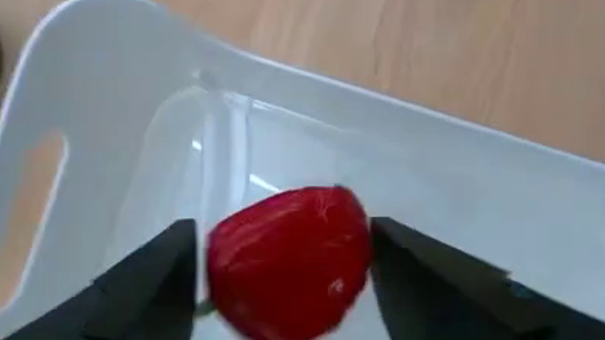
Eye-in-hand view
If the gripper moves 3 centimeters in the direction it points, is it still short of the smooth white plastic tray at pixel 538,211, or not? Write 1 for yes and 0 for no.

1

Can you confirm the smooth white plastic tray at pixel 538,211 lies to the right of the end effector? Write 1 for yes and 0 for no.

1

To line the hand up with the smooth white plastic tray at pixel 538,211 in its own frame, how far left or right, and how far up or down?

9.9 centimeters to the right, 2.3 centimeters down

